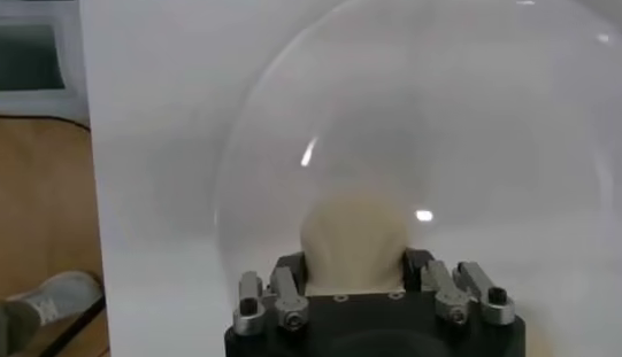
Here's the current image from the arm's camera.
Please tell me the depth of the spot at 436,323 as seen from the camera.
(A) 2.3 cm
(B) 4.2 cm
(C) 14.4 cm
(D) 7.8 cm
(C) 14.4 cm
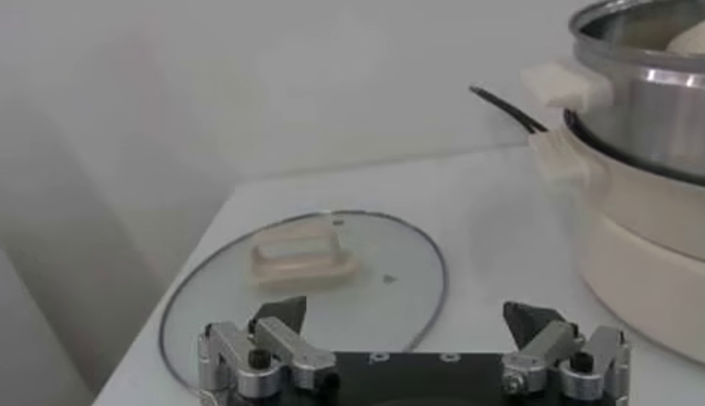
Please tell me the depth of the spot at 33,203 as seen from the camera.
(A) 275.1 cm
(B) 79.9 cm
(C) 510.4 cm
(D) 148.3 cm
(B) 79.9 cm
